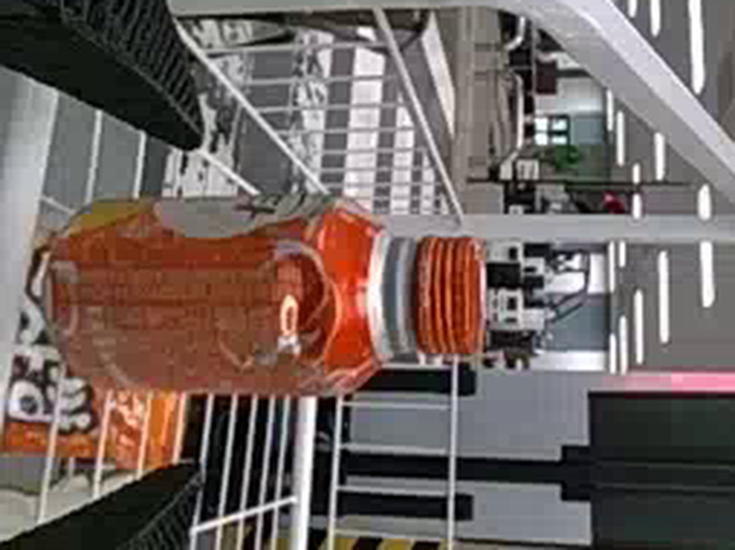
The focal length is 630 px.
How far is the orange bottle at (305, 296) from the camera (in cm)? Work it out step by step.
Physical size: about 12.9 cm
Endpoints: (47, 296), (481, 296)
Apparent size = 481 - 47 = 434 px
Distance = focal length * physical size / apparent size = 630 * 12.9 / 434 = 18.7 cm
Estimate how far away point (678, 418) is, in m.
1.309
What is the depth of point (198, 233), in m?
0.182
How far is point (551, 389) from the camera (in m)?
1.819
